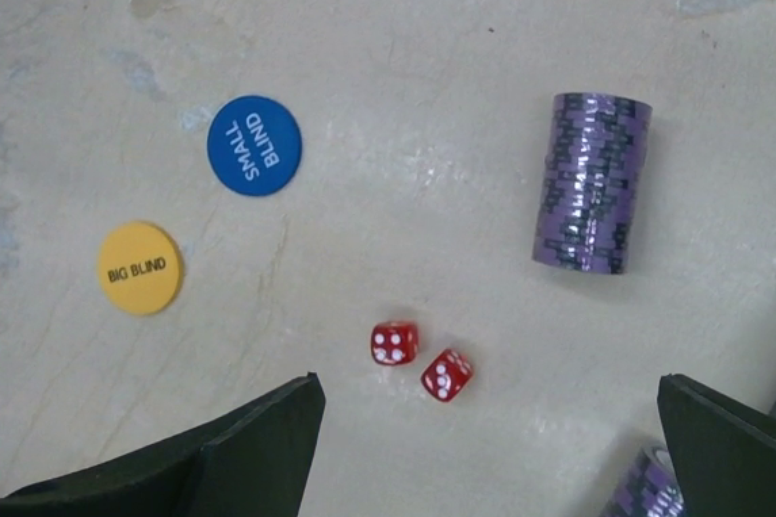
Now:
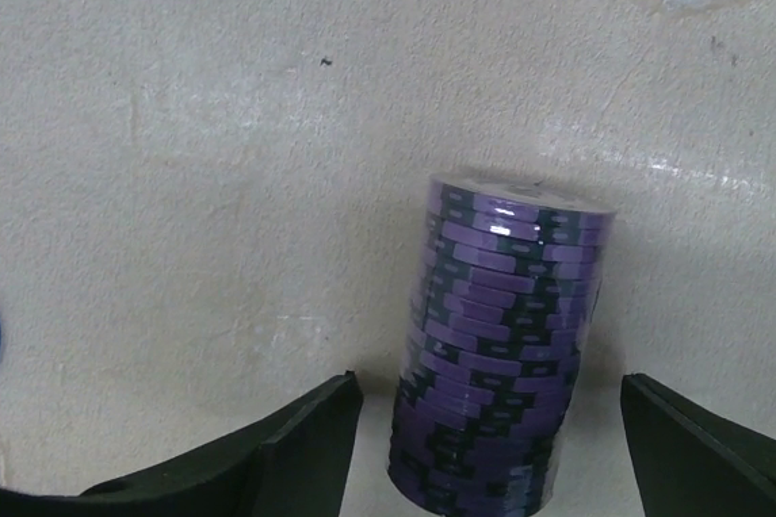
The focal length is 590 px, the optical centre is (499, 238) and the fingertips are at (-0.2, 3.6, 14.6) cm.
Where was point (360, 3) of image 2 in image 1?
[513, 2]
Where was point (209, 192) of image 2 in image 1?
[419, 93]
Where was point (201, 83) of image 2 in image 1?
[427, 36]
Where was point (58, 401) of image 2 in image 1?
[319, 200]
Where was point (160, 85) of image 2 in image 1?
[407, 36]
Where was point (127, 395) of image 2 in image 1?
[354, 201]
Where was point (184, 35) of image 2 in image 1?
[423, 12]
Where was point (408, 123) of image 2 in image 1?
[529, 65]
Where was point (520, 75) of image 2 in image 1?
[592, 44]
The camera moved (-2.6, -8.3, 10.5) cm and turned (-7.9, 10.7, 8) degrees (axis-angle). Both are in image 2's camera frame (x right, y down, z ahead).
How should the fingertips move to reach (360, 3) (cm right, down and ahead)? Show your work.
In image 1: (513, 2)
Lens distortion: small
Without the rotation = (513, 2) rotated by (7.9, -10.7, -8) degrees = (357, -96)
Shift in y = -96 - 3 = -99 px
Pixels from centre = -96 - 238 = -334 px
Depth = (focal length × move down - pixels from centre × move ahead) / shift = (590 × (-8.3) - (-334) × 10.5) / (-99) = (-4897 - (-3507)) / (-99) = -1390 / (-99) = 14.0 cm
Right of the camera = (x - centre x) × depth / focal length = (360 - 499) × 14.0 / 590 = -3.3 cm
Down from the camera = (y - centre y) × depth / focal length = (3 - 238) × 14.0 / 590 = -5.6 cm
Offset = (right, down, depth) - fingertips = (-3.3, -5.6, 14.0) - (-0.2, 3.6, 14.6) = (-3.1, -9.2, -0.6) cm
Would the fingertips close on that exact spot? no
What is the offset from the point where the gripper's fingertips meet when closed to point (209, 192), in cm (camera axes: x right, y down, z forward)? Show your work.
In image 1: (419, 93)
Lens distortion: small
Without the rotation = (419, 93) rotated by (7.9, -10.7, -8) degrees = (268, 16)
Shift in y = 16 - 192 = -176 px
Pixels from centre = 16 - 238 = -222 px
Depth = (focal length × move down - pixels from centre × move ahead) / shift = (590 × (-8.3) - (-222) × 10.5) / (-176) = (-4897 - (-2331)) / (-176) = -2566 / (-176) = 14.6 cm
Right of the camera = (x - centre x) × depth / focal length = (209 - 499) × 14.6 / 590 = -7.2 cm
Down from the camera = (y - centre y) × depth / focal length = (192 - 238) × 14.6 / 590 = -1.1 cm
Offset = (right, down, depth) - fingertips = (-7.2, -1.1, 14.6) - (-0.2, 3.6, 14.6) = (-7.0, -4.7, 0.0) cm
Would the fingertips close on that exact spot? no
